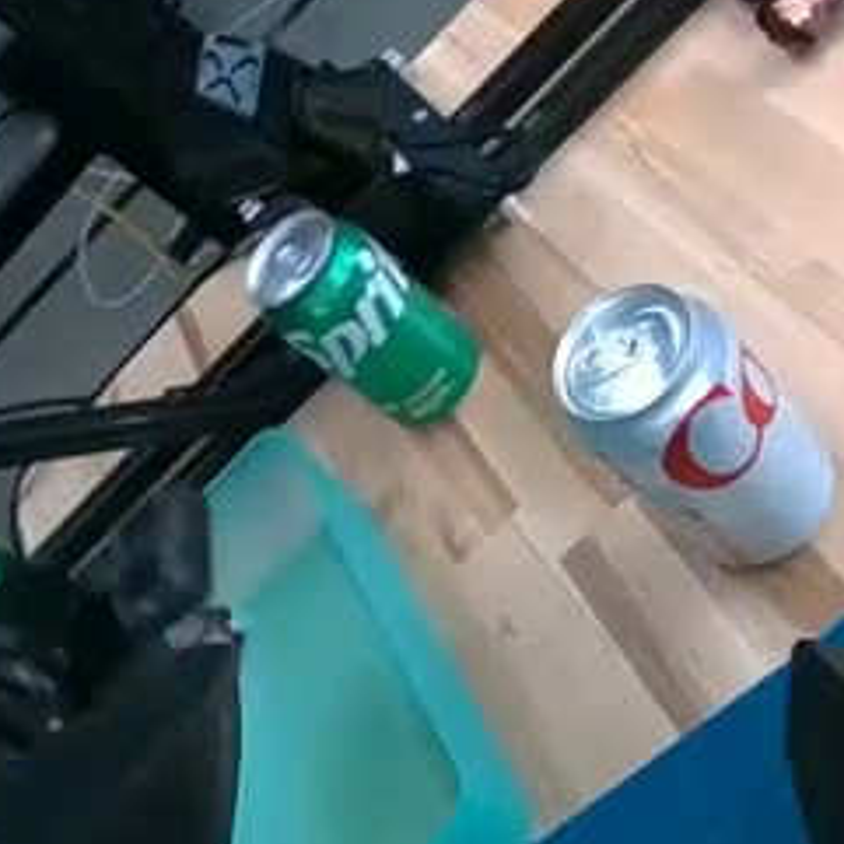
Looking at the silver can at column 674, row 404, how wide is it? Round it.
Answer:
6 cm
What's the depth of the silver can at column 674, row 404 in this frame? Round it.
Answer:
38 cm
